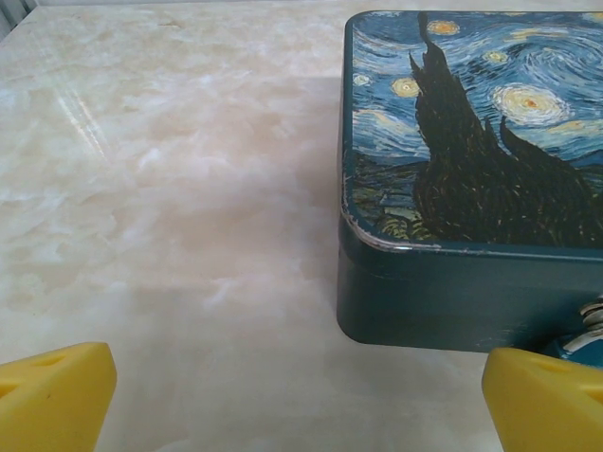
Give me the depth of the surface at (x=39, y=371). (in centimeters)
About 7.3 centimetres.
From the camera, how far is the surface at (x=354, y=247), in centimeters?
About 10.2 centimetres.
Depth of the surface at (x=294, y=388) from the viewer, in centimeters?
About 14.2 centimetres.
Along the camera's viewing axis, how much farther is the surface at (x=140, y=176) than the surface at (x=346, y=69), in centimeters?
About 7.4 centimetres.
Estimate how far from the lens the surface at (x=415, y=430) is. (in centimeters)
About 13.2 centimetres.
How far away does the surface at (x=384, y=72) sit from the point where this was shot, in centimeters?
About 13.7 centimetres.
